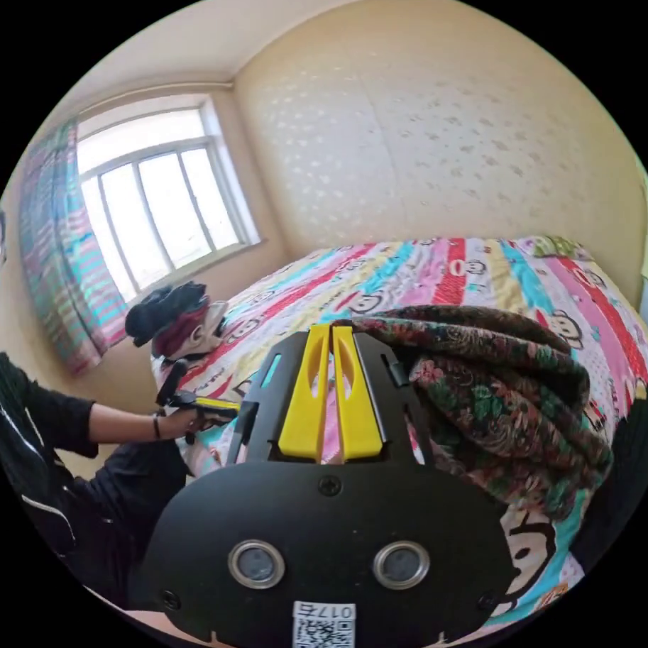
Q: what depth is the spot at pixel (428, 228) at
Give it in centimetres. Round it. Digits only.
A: 129
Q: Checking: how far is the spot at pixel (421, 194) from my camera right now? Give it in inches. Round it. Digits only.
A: 46
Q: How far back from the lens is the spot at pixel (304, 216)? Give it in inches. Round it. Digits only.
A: 73
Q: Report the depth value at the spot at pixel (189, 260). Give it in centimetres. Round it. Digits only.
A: 167
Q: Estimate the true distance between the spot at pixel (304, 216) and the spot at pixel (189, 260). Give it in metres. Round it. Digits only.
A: 1.24
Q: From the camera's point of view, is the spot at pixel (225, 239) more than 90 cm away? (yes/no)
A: yes
